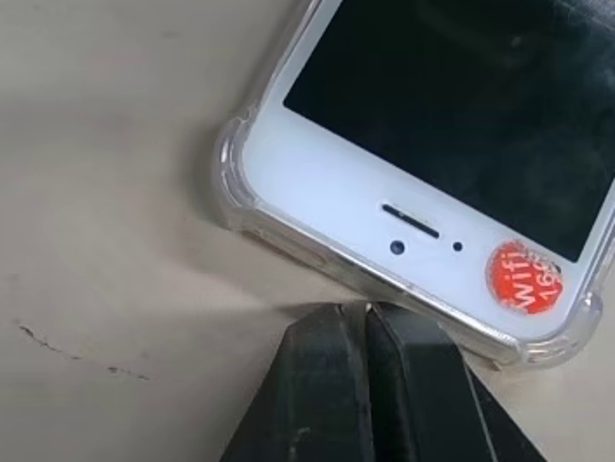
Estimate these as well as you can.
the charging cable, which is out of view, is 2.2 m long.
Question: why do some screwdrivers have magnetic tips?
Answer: the magnet holds steel screws on the tip so they're easier to place and don't fall off.

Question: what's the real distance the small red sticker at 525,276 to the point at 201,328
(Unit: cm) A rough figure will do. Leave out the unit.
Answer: 5

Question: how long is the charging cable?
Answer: 2.2 m

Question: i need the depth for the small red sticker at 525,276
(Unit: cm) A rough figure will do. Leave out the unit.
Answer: 10

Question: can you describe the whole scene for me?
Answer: a white smartphone in a clear case lies at an angle on a pale surface, with its screen dark. a round red sticker with white writing is stuck near one corner, and dark gripper fingers reach in from the bottom to the phone's edge. there are a few dark scuff marks on the surface at the lower left.

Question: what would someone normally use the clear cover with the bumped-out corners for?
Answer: protecting it from drops and scratches

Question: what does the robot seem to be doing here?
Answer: gripping or reaching for a phone

